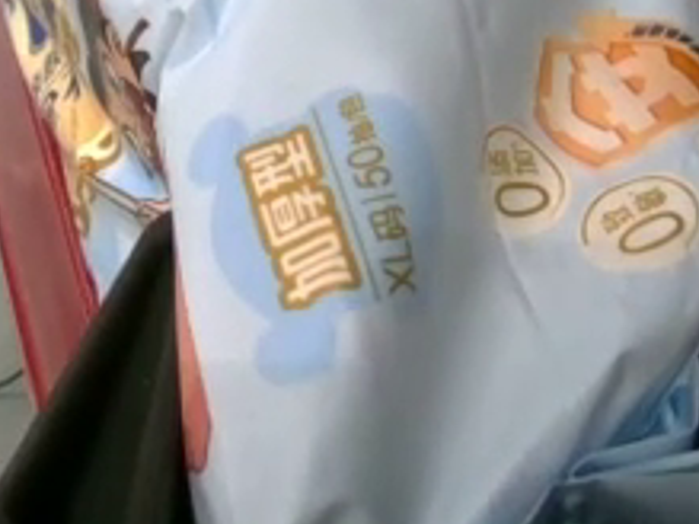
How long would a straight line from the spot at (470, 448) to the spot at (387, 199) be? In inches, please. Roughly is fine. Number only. 1
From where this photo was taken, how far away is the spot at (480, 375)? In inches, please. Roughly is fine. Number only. 4
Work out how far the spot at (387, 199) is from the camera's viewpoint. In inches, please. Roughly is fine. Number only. 4
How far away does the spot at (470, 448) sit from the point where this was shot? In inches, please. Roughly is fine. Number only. 4
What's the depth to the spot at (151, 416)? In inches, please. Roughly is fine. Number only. 4
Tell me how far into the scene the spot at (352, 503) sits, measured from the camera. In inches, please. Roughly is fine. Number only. 3
